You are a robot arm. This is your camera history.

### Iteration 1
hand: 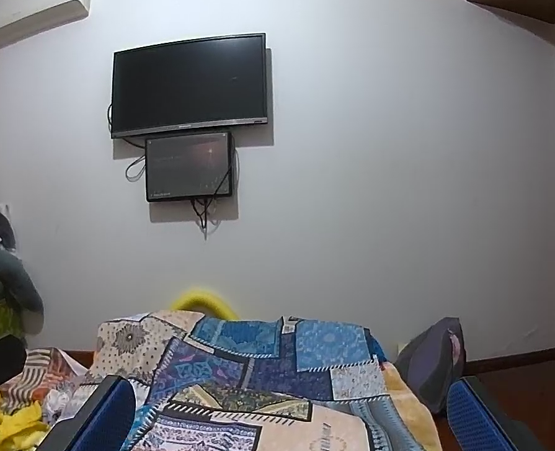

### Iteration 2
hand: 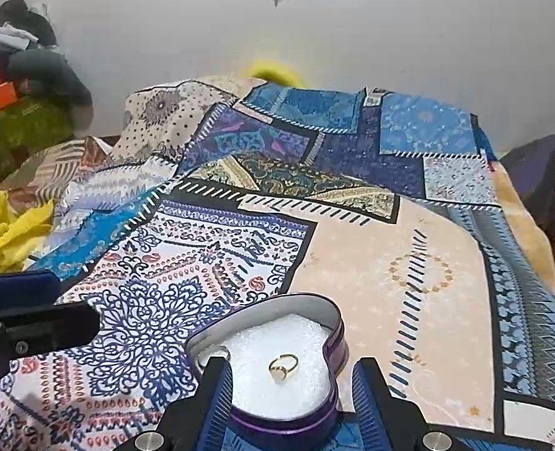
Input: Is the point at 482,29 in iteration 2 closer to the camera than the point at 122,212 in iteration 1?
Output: Yes
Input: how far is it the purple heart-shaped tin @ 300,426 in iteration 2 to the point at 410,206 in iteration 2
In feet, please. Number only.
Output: 1.0

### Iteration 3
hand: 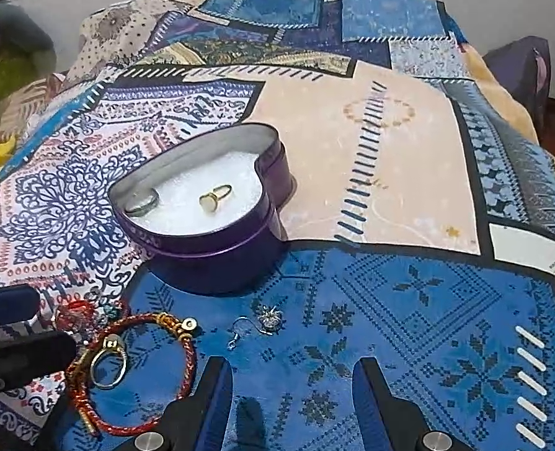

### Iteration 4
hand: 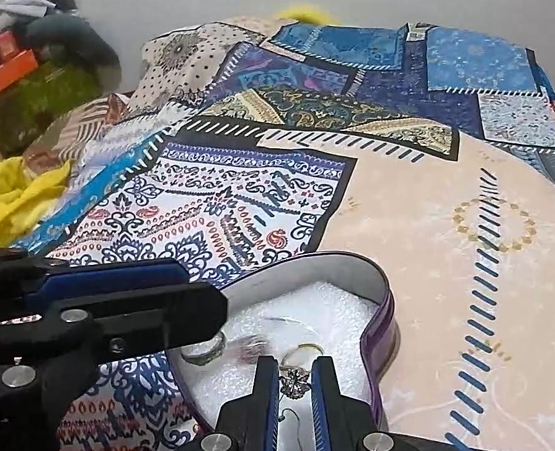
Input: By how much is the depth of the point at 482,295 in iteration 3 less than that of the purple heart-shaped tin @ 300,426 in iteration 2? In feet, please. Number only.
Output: 0.1
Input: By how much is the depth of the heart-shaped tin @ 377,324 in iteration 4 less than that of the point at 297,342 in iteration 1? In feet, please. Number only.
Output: 2.8

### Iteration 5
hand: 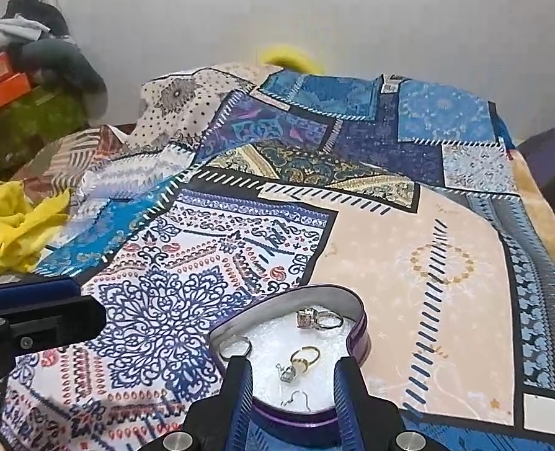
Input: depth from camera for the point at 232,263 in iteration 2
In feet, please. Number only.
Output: 1.1

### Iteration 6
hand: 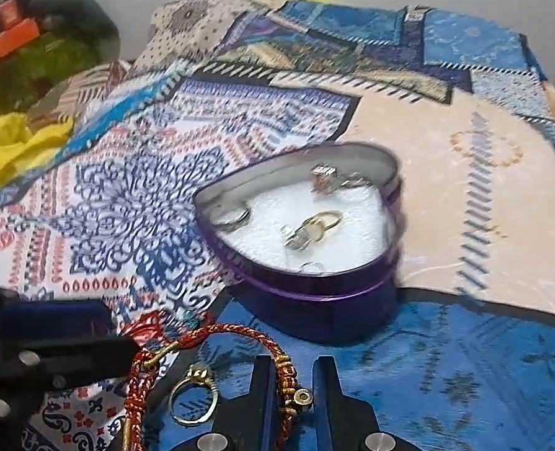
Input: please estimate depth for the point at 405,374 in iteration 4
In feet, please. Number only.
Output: 0.5
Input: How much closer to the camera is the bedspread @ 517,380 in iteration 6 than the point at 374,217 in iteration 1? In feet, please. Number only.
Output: 5.3
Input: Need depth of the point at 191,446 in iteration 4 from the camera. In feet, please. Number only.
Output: 0.2
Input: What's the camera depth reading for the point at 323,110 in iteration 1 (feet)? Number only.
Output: 5.6
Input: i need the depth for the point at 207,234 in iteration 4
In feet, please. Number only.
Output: 0.8
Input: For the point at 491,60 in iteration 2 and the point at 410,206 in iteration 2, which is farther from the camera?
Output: point at 491,60 in iteration 2
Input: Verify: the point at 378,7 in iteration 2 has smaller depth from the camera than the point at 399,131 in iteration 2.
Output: No
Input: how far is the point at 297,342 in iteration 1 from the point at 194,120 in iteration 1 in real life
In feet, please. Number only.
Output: 3.6
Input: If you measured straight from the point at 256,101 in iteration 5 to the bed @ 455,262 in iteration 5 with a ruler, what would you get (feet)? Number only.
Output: 1.8
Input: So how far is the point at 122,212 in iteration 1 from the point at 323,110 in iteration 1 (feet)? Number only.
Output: 3.4
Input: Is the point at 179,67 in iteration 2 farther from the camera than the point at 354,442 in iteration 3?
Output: Yes
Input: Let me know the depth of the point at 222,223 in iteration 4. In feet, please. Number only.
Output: 0.9
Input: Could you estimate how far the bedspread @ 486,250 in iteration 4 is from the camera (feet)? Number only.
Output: 0.6
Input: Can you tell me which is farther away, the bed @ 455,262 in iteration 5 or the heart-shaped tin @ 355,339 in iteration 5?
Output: bed
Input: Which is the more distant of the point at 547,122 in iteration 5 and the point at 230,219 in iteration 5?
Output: point at 547,122 in iteration 5
